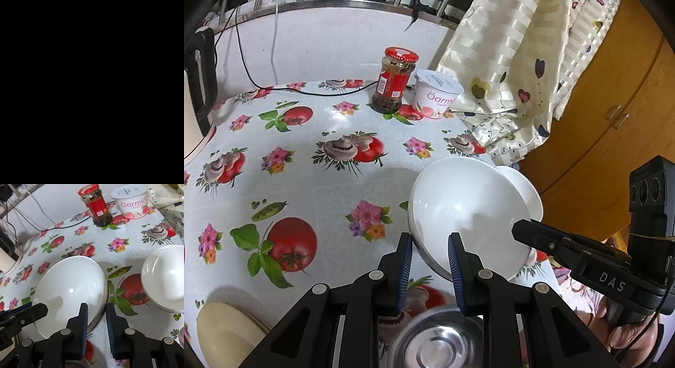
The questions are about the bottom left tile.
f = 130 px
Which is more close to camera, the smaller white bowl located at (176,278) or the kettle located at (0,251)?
the smaller white bowl
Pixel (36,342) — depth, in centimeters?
7.1 cm
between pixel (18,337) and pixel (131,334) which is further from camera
pixel (18,337)
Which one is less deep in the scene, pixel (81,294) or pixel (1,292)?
pixel (81,294)
